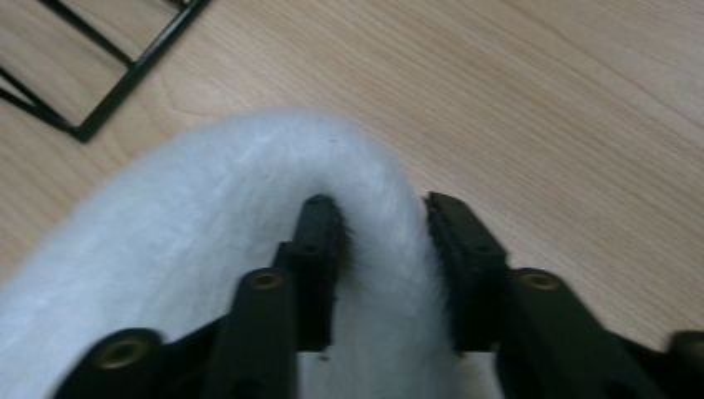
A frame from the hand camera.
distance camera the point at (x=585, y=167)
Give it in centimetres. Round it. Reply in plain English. The distance from the camera to the point at (x=585, y=167) is 12 cm.
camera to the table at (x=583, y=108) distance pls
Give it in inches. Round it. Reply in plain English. From the lens, the table at (x=583, y=108) is about 5 in away.
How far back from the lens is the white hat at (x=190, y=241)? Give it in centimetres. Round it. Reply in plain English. The z-distance from the camera to the white hat at (x=190, y=241) is 11 cm.
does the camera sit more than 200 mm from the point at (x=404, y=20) No
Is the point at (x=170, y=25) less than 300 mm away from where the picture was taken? Yes
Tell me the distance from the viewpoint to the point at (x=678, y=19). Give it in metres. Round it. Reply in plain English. Measured from the camera, the point at (x=678, y=19) is 0.13 m away.
